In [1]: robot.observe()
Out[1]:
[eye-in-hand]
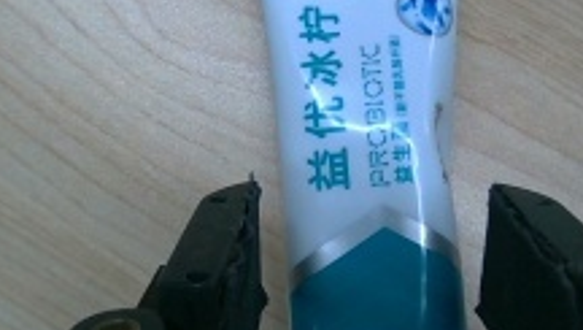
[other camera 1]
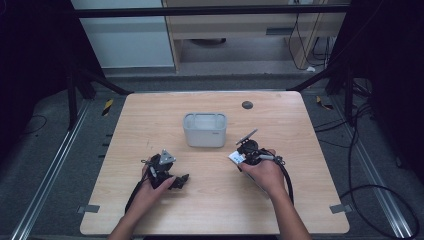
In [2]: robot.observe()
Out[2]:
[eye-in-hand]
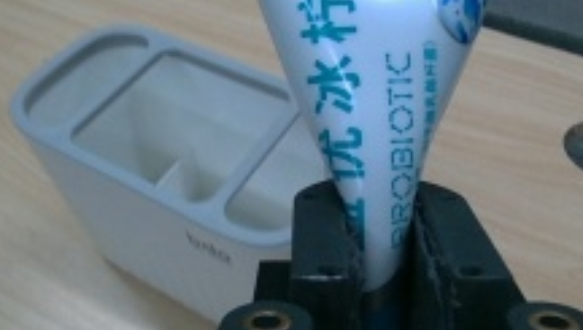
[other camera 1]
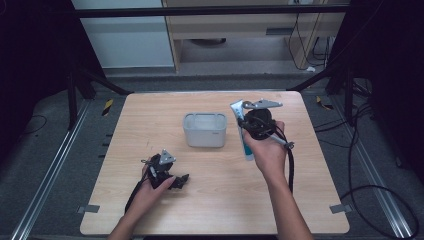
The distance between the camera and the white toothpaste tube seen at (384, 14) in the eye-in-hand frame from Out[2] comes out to 3.1 inches.
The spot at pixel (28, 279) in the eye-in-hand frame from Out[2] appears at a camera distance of 13.0 inches.
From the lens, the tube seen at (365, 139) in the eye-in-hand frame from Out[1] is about 4.5 inches away.
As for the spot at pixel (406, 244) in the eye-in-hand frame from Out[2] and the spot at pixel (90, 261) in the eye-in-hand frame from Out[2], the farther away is the spot at pixel (90, 261) in the eye-in-hand frame from Out[2].
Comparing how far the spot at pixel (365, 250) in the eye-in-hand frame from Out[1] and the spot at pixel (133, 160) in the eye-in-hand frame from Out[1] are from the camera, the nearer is the spot at pixel (365, 250) in the eye-in-hand frame from Out[1].
